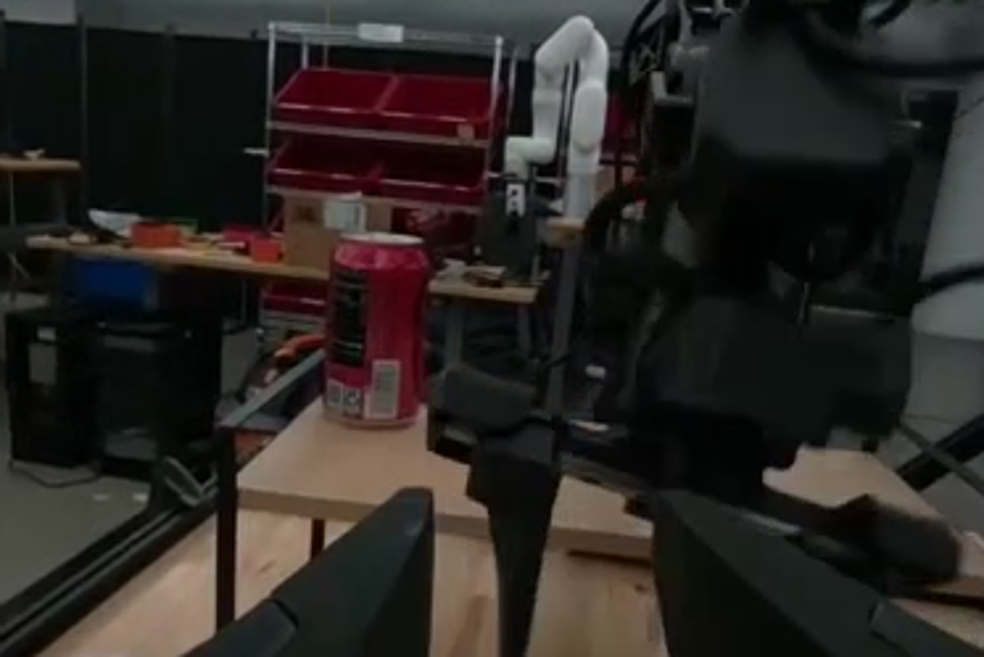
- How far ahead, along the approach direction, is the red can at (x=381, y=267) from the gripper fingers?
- 43.6 cm.
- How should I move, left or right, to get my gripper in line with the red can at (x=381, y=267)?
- Left.
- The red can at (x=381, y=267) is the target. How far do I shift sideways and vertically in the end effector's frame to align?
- 6.9 cm to the left, then 5.9 cm down.
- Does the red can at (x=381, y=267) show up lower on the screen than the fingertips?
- No.
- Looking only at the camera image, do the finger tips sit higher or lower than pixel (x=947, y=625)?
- Higher.
